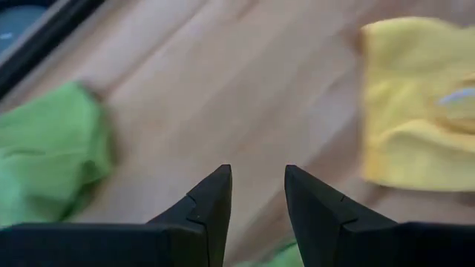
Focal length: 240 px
Question: How should the gripper move laterally to line up with the yellow microfiber towel at (419, 49): to the right or to the left?
(1) right (2) left
Answer: (1)

Question: Quick check: is the green cloth at (55, 151) on the right side of the gripper?
(1) No (2) Yes
Answer: (1)

Question: down or up in the image to bring the gripper closer to the yellow microfiber towel at (419, 49)?
(1) down (2) up
Answer: (2)

Question: With the yellow microfiber towel at (419, 49) as the reference, is the green cloth at (55, 151) down or up on screen?
(1) down (2) up
Answer: (1)

